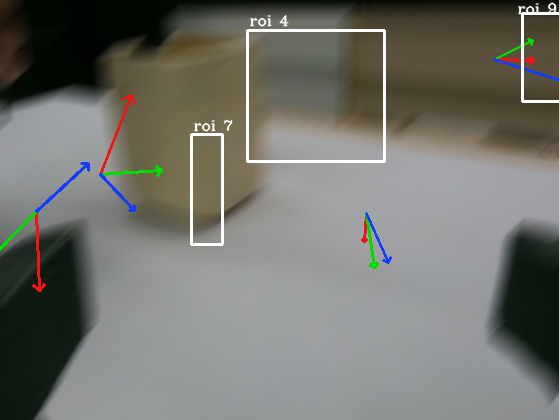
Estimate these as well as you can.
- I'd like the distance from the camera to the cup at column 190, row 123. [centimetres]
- Estimated at 26.2 centimetres.
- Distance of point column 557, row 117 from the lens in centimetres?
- 129.2 centimetres or so.
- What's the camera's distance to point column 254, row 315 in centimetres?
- Depth: 22.2 centimetres.
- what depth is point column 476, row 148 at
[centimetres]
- Point column 476, row 148 sits about 46.7 centimetres away.
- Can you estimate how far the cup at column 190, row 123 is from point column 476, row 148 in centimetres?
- ~32.3 centimetres
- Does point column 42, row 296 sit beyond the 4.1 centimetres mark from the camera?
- yep
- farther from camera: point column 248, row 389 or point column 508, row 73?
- The farther one is point column 508, row 73.
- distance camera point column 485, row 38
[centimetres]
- I'd estimate 128.6 centimetres.
